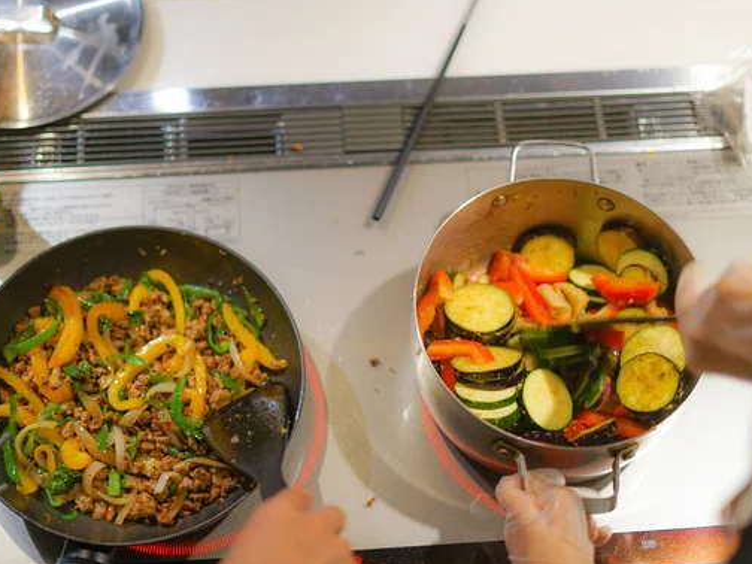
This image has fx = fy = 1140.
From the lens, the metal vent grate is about 1009 mm away.
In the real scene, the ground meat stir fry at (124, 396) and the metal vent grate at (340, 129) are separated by 306 mm, point to point.
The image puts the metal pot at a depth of 952 mm.
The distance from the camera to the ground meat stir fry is 885 mm.
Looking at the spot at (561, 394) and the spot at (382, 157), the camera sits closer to the spot at (561, 394).
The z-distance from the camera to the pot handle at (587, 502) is 857 mm.
